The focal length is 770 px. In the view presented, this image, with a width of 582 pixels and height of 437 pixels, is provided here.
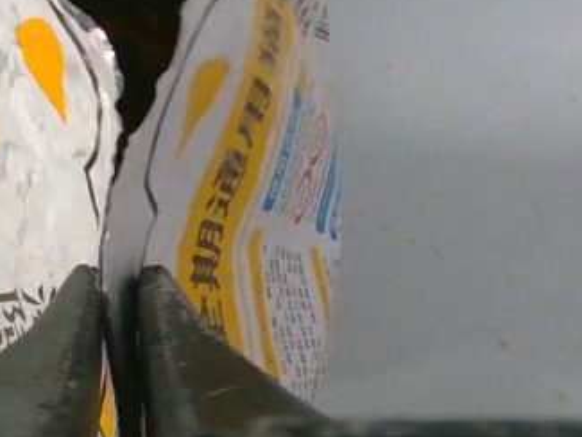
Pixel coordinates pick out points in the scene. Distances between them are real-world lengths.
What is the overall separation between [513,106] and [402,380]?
0.165m

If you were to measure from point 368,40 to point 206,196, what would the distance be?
302mm

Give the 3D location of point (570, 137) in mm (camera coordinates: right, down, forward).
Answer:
(151, -46, 468)

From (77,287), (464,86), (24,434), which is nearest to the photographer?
(24,434)

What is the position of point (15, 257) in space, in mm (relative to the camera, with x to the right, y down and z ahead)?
(-68, 10, 183)

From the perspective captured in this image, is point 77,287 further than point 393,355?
No

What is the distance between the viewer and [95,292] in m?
0.126

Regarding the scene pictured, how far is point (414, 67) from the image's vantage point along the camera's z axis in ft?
1.488

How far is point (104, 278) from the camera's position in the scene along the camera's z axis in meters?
0.133

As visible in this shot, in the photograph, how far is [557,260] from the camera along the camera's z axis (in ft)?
1.494

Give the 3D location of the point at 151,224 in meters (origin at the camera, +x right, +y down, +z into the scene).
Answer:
(-0.027, 0.001, 0.149)

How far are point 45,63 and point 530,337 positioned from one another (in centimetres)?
35.4

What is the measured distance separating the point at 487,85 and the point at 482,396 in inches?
6.69

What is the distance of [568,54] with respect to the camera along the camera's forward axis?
0.475 meters

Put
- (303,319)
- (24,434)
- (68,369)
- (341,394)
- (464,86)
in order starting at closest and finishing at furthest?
(24,434)
(68,369)
(303,319)
(341,394)
(464,86)

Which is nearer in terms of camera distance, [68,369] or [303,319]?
[68,369]

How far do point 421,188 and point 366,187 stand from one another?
0.031 meters

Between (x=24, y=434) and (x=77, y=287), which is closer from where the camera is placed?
(x=24, y=434)

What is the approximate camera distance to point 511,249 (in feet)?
1.477

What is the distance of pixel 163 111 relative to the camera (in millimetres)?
144

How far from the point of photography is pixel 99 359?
11.2 centimetres

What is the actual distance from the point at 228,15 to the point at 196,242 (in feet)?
0.160

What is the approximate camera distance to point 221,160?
172mm
